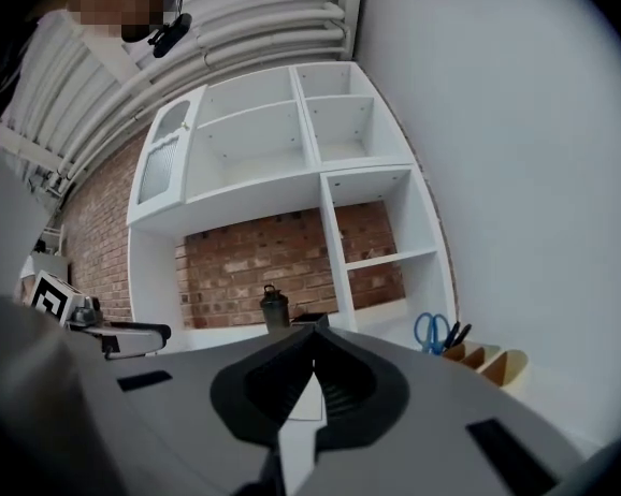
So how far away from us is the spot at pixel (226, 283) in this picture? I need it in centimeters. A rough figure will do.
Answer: The camera is 68 cm from the spot at pixel (226, 283).
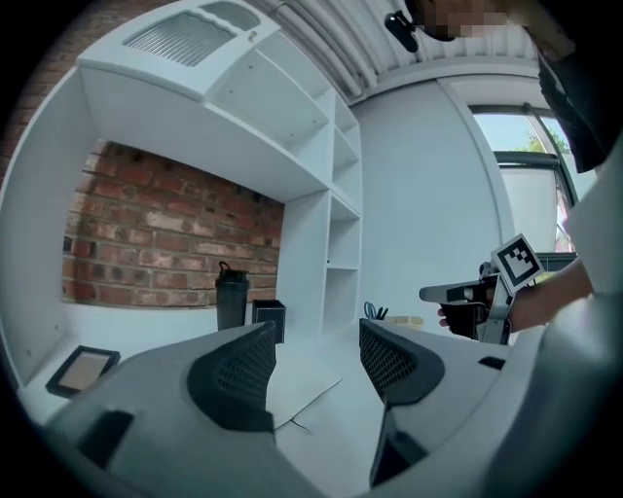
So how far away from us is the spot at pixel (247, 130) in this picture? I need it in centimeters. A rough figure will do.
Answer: The camera is 24 cm from the spot at pixel (247, 130).
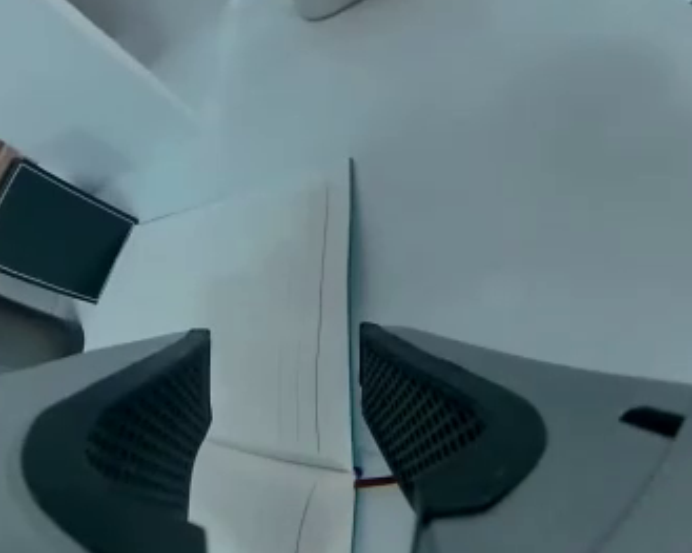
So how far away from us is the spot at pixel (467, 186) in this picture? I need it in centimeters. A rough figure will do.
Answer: The camera is 14 cm from the spot at pixel (467, 186).
